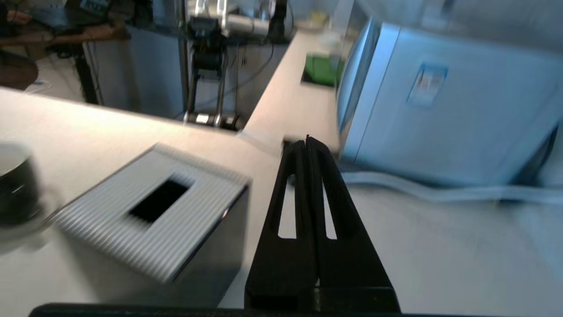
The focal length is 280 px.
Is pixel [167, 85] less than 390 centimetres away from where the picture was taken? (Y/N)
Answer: Y
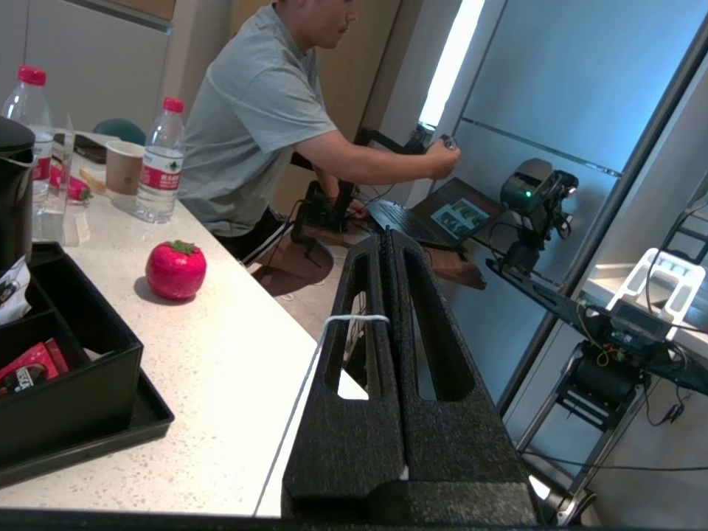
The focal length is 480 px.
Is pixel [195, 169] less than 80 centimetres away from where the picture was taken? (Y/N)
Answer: N
